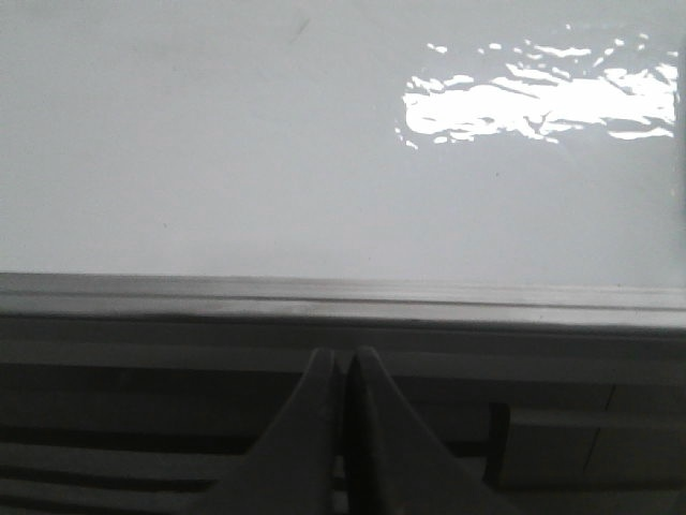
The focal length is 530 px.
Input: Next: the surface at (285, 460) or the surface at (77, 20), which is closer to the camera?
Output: the surface at (285, 460)
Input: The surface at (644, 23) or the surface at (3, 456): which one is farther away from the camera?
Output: the surface at (3, 456)
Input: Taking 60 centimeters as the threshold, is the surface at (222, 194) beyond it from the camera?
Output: no
